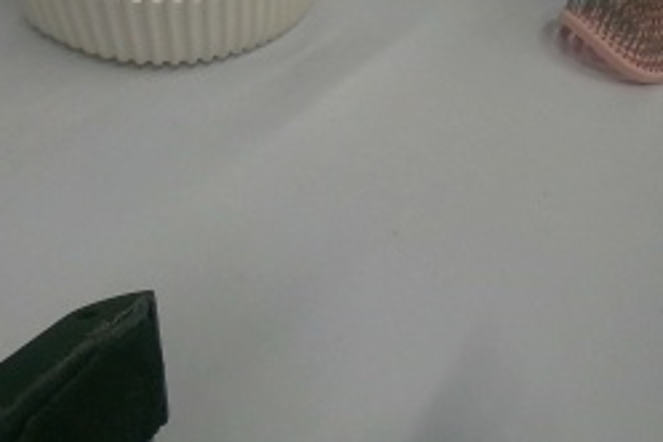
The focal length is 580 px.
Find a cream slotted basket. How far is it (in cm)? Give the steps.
Location: (142, 9)
Edge pixels: (22, 9), (307, 9)
Span in the image = 307 - 22 = 285 px
Real span ≈ 12.4 cm
Distance from the camera = focal length * real span / span in the image = 580 * 12.4 / 285 = 25.2 cm
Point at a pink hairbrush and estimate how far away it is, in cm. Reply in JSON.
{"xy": [659, 19], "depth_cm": 35.1}
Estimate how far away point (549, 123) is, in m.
0.283
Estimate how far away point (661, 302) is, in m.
0.220
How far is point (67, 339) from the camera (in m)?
0.073
